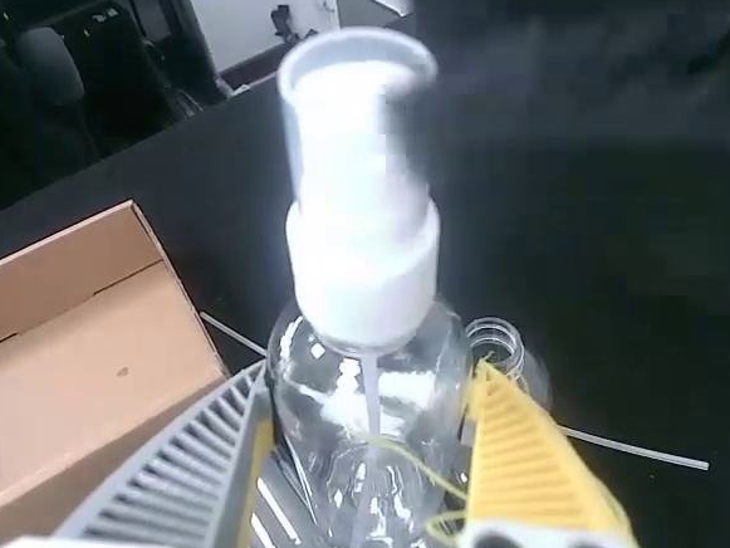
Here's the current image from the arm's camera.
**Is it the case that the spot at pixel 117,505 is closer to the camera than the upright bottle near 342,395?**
Yes

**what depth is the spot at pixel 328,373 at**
10.7 cm

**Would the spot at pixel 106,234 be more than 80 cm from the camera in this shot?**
No

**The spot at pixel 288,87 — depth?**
6.8 cm

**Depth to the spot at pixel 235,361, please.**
33.0 cm

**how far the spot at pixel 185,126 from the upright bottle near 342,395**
44.1 cm

